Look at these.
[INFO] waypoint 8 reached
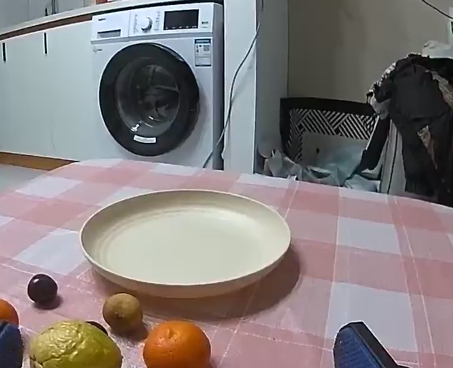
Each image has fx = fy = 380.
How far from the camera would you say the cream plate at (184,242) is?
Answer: The camera is 0.4 metres from the cream plate at (184,242).
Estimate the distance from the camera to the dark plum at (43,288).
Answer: It's 0.3 metres away.
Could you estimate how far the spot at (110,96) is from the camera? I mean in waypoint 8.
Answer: Roughly 1.9 metres.
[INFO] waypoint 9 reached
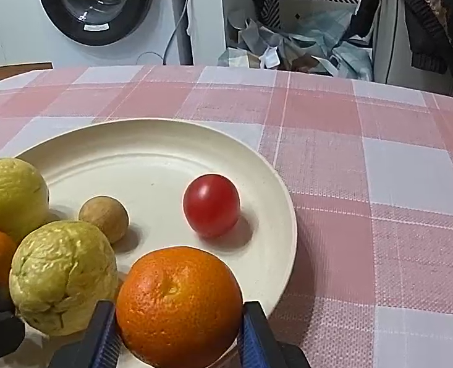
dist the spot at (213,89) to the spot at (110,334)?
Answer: Looks like 0.3 metres.
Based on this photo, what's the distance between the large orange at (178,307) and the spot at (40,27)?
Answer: Straight line: 2.0 metres.
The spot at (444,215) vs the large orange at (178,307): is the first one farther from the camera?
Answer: yes
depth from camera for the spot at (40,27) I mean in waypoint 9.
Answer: About 1.7 metres from the camera.
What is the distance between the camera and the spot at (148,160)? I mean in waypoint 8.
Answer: About 1.9 metres.
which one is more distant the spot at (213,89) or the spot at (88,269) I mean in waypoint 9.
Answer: Farther: the spot at (213,89)
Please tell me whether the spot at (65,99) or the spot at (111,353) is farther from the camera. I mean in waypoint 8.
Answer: The spot at (65,99) is deeper.
